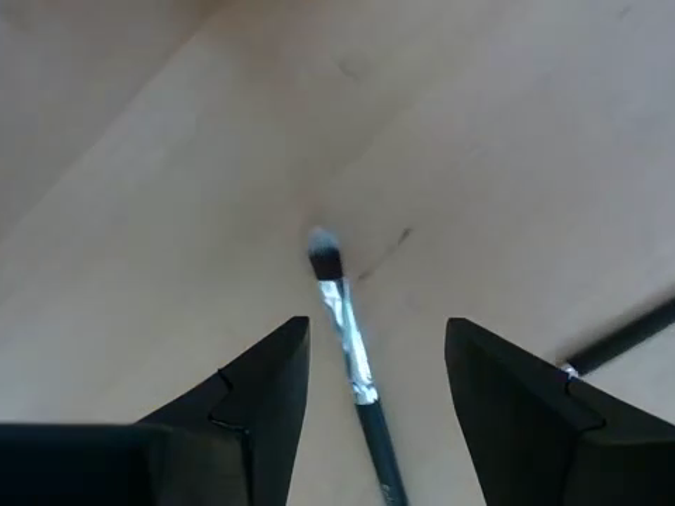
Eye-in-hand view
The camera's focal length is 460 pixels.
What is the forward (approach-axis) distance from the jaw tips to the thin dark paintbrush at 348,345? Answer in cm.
2.1

